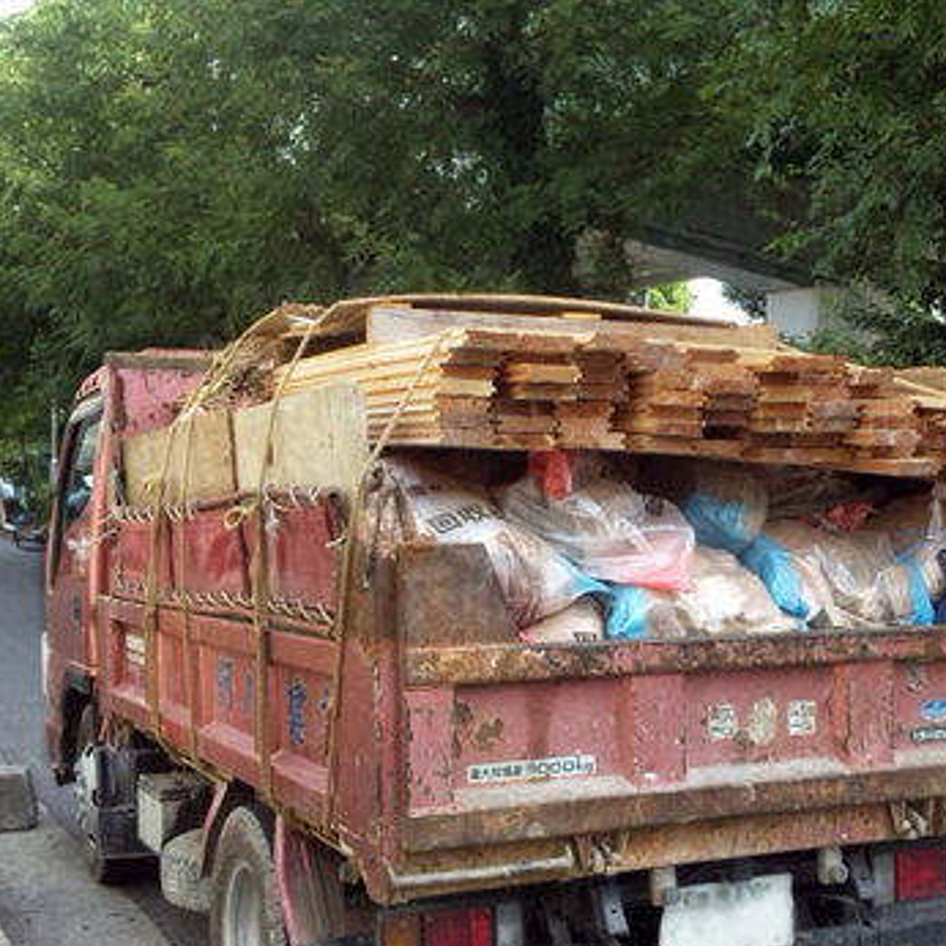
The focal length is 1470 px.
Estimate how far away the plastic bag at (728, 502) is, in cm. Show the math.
Opposite edges: (724, 464), (724, 550)
True span ≈ 25.7 cm
Apparent span = 550 - 464 = 86 px
Distance = focal length · true span / apparent span = 1470 · 25.7 / 86 = 439.3 cm
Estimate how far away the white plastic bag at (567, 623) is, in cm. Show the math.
Opposite edges: (521, 632), (604, 628)
True span ≈ 22.2 cm
Apparent span = √((604 - 521)² + (632 - 628)²) = 83 px
Distance = focal length · true span / apparent span = 1470 · 22.2 / 83 = 393.2 cm
